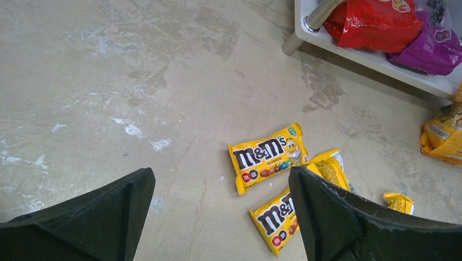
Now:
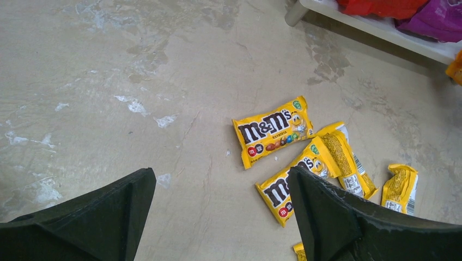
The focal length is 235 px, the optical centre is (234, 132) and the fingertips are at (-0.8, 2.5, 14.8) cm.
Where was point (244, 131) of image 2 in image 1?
[239, 156]
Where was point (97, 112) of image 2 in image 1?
[93, 134]
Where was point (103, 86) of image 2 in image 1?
[102, 108]
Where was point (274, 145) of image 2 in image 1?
[269, 172]
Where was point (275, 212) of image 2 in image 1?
[268, 241]
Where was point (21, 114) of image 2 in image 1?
[17, 134]
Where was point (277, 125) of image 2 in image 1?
[271, 152]
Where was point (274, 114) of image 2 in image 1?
[269, 140]
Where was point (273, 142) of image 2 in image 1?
[268, 168]
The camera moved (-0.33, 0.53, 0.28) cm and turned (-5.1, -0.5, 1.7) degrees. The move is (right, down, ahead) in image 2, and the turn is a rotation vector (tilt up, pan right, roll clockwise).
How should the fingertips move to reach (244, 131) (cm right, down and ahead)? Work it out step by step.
In image 1: (239, 156)
Lens distortion: small
Corrected for the turn = (239, 156) rotated by (5.1, 0.5, -1.7) degrees = (241, 135)
Parallax in y = 135 - 131 = 4 px, too small to triangulate
Estimated depth ~ 29.9 cm
Right of the camera = (x - centre x) * depth / focal length = (244 - 234) * 29.9 / 235 = 1.3 cm
Down from the camera = (y - centre y) * depth / focal length = (131 - 132) * 29.9 / 235 = -0.1 cm
Offset = (right, down, depth) - fingertips = (1.3, -0.1, 29.9) - (-0.8, 2.5, 14.8) = (2.1, -2.6, 15.1) cm
Between the fingers? no
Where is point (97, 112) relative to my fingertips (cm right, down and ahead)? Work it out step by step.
In image 1: (93, 134)
Lens distortion: small
Corrected for the turn = (93, 134) rotated by (5.1, 0.5, -1.7) degrees = (95, 117)
Parallax in y = 117 - 112 = 5 px, too small to triangulate
Estimated depth ~ 25.6 cm
Right of the camera ~ -15.1 cm
Down from the camera ~ -2.2 cm
Offset = (right, down, depth) - fingertips = (-15.1, -2.2, 25.6) - (-0.8, 2.5, 14.8) = (-14.3, -4.7, 10.8) cm
Between the fingers? no
